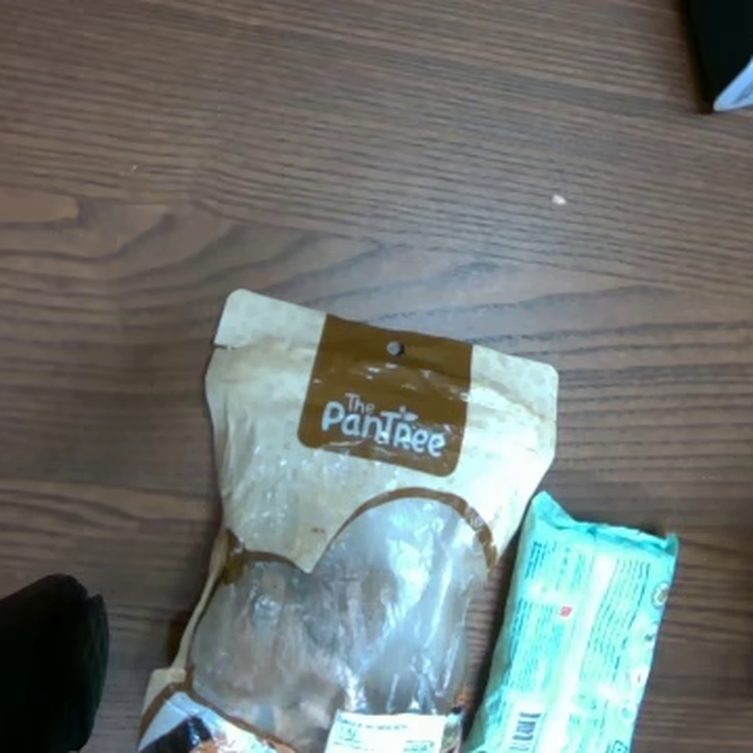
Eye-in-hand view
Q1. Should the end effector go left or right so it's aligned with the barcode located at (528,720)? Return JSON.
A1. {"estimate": "right"}

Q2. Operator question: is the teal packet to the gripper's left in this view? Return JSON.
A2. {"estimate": false}

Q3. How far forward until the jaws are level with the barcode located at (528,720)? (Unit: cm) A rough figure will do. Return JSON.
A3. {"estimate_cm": 13}

